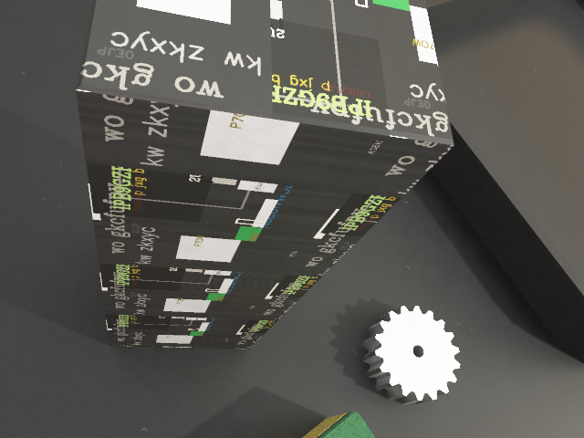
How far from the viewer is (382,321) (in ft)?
0.935

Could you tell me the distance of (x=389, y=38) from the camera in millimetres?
110

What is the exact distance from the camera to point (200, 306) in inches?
7.85

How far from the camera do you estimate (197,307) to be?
0.200m

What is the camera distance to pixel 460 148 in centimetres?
33.6

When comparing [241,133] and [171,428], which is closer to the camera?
[241,133]

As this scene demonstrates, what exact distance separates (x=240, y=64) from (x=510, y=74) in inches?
15.70

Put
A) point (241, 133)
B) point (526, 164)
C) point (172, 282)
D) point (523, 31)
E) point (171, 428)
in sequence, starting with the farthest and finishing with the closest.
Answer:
point (523, 31) > point (526, 164) > point (171, 428) > point (172, 282) > point (241, 133)

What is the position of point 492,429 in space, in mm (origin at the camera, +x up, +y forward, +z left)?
(-120, 295, -115)

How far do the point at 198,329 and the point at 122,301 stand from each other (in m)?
0.051

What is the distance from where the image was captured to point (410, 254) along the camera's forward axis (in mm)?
331

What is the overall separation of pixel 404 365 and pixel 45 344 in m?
0.183

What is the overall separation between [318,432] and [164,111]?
197 millimetres

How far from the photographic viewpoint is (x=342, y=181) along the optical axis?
11.5cm

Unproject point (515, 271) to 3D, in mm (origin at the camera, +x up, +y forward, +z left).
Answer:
(-35, 340, -147)

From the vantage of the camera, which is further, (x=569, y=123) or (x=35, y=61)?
(x=569, y=123)

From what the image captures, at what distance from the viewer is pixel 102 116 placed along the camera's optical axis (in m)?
0.091
